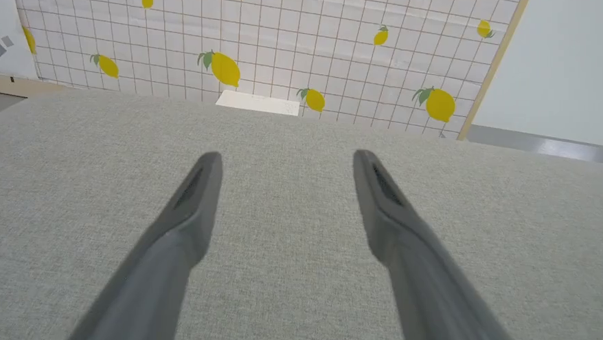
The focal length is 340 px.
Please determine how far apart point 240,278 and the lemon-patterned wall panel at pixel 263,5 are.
0.717 m

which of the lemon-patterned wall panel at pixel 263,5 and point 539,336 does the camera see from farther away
the lemon-patterned wall panel at pixel 263,5

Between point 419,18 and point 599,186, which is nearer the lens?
point 599,186

